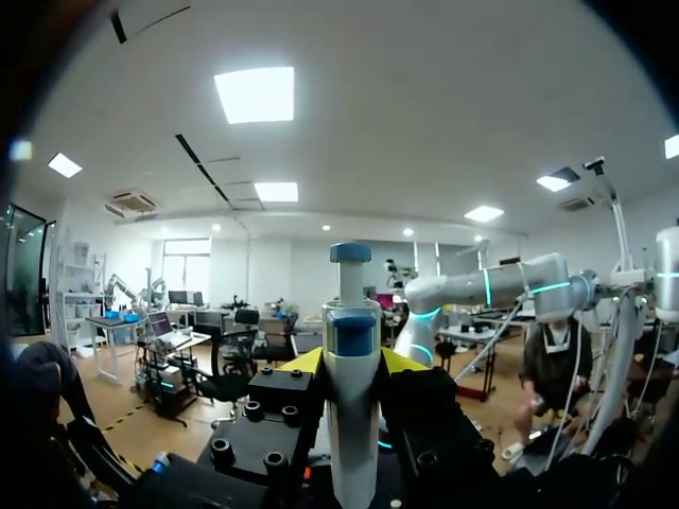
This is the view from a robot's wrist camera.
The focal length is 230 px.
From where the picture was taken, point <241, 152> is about 6.4 feet away.
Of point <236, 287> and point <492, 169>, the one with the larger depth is point <236, 287>.
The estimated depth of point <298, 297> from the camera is 16.6 feet.
